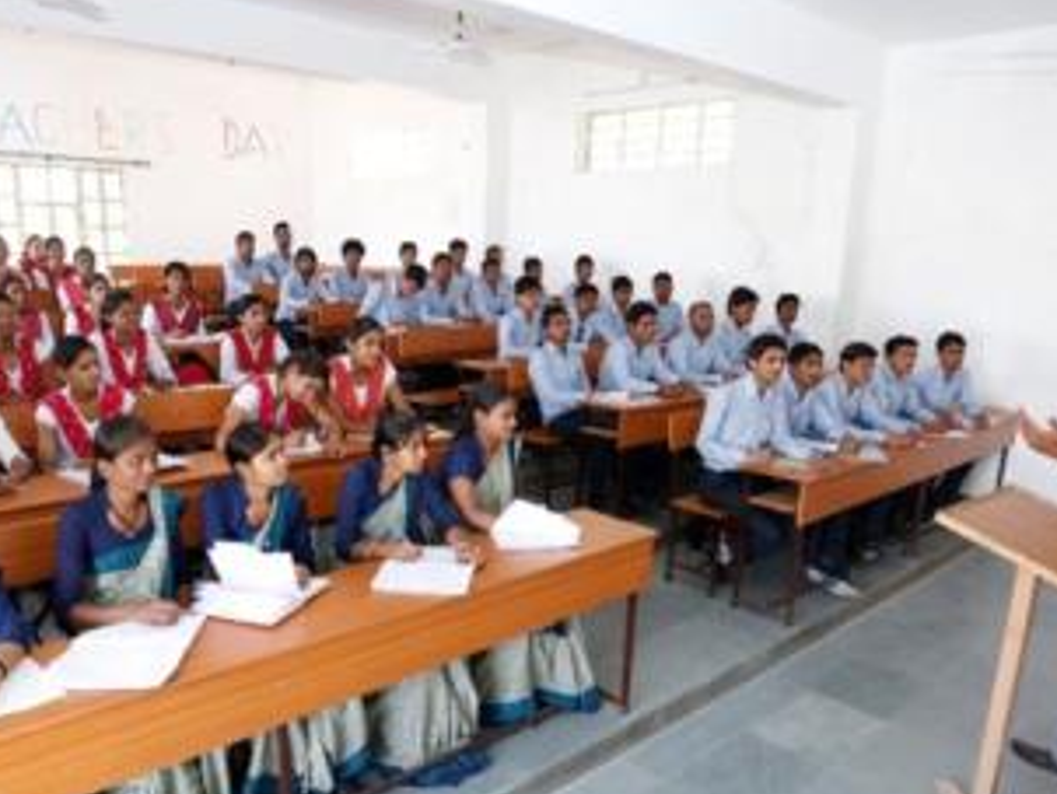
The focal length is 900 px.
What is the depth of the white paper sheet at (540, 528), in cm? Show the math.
Opposite edges: (489, 530), (580, 530)
Actual size ≈ 31.3 cm
Size in the image = 580 − 489 = 91 px
Distance from the camera = focal length × actual size / size in the image = 900 × 31.3 / 91 = 309.6 cm
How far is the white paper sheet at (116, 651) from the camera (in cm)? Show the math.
Opposite edges: (47, 667), (194, 642)
Actual size ≈ 35.1 cm
Size in the image = √((194 − 47)² + (667 − 642)²) = 149 px
Distance from the camera = focal length × actual size / size in the image = 900 × 35.1 / 149 = 212.0 cm
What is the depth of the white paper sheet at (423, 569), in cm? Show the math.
Opposite edges: (376, 572), (474, 572)
Actual size ≈ 29.5 cm
Size in the image = 474 − 376 = 98 px
Distance from the camera = focal length × actual size / size in the image = 900 × 29.5 / 98 = 270.9 cm
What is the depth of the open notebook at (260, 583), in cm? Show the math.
Opposite edges: (209, 563), (327, 585)
Actual size ≈ 33.8 cm
Size in the image = √((327 − 209)² + (585 − 563)²) = 120 px
Distance from the camera = focal length × actual size / size in the image = 900 × 33.8 / 120 = 253.5 cm
